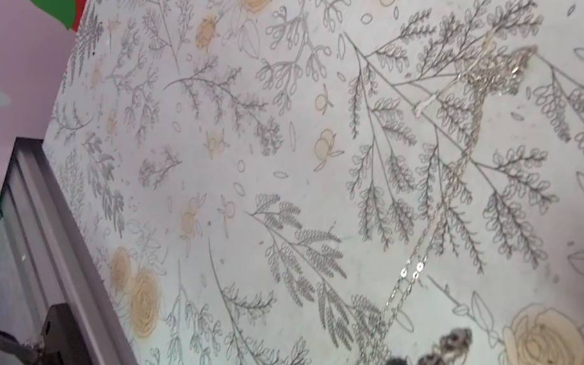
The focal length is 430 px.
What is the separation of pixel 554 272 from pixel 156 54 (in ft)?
0.968

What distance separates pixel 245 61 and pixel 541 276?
18.7 centimetres

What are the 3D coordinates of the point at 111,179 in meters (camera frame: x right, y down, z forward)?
(-0.127, -0.005, 0.370)

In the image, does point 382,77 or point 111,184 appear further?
point 111,184

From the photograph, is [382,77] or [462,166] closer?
[462,166]

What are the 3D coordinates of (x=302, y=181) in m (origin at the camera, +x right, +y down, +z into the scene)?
(0.006, -0.001, 0.209)

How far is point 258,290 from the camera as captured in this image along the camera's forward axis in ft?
0.752

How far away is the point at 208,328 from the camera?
0.259m

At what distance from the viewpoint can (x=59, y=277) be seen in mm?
422

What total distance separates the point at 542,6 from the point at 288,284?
15.5 cm

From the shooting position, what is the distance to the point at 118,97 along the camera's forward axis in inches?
14.80

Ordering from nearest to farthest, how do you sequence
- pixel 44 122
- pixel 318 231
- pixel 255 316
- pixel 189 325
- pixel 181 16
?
pixel 318 231, pixel 255 316, pixel 189 325, pixel 181 16, pixel 44 122

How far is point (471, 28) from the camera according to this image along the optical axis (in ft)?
0.470

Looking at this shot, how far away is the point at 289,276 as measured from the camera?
212mm

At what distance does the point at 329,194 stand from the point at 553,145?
10.0cm

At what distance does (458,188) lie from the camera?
14.6 centimetres

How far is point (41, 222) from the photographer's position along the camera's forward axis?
0.473 m
